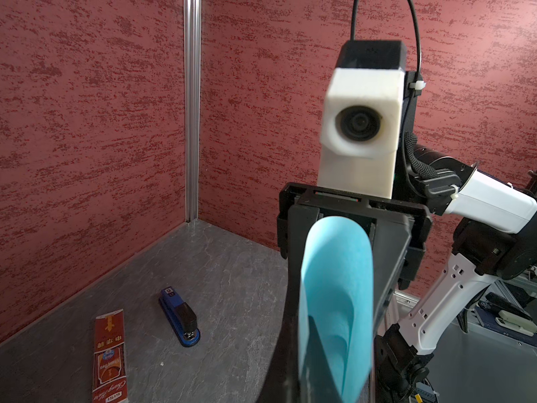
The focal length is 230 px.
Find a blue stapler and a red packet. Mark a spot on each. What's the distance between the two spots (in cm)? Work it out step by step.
Blue stapler: at (181, 320), depth ~ 50.1 cm
Red packet: at (109, 356), depth ~ 44.2 cm
Offset across the image ~ 11.5 cm
Depth offset = 50.1 - 44.2 = 5.9 cm
Total distance = sqrt(offset across the image**2 + depth offset**2) = sqrt(11.5**2 + 5.9**2) = 12.9 cm
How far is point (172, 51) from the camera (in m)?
0.643
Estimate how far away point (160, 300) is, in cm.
56.7
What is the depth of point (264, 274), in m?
0.737
